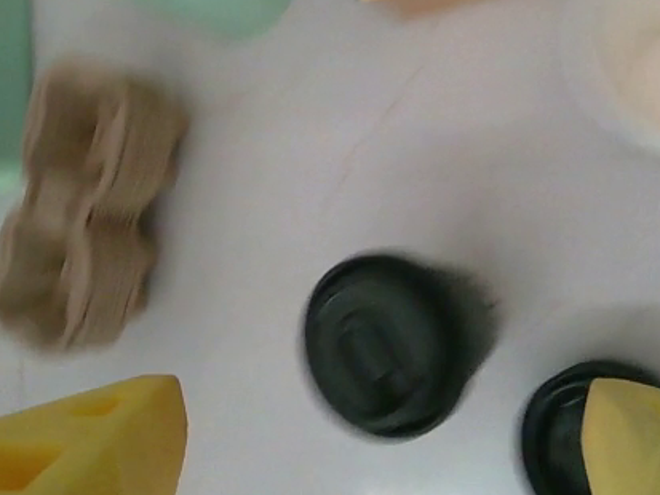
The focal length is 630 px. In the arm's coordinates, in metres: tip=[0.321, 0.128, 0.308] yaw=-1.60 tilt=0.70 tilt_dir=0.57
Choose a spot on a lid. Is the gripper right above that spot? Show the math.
Lid: pixel (385, 350)
Spot straight below the gripper: (606, 288)
Gap right in the image ≈ -0.081 m
Gap up in the image ≈ -0.022 m
Image right, in the arm's axes = (cos(yaw), sin(yaw)) = (cos(-1.60), sin(-1.60)) = (-0.029, -1.000)
Image up, in the arm's axes = (-sin(yaw), cos(yaw)) = (1.000, -0.029)
Move = gap right × image right + gap up × image up = -0.081 × (-0.029, -1.000) + (-0.022) × (1.000, -0.029) = (-0.020, 0.082) m
New position = tip + move = (0.321, 0.128) + (-0.020, 0.082) = (0.301, 0.210) m
Distance to move = √((-0.020)² + 0.082²) = 0.084 m
Lined up (within 0.02 m)? 0.084 ≥ 0.02, so no
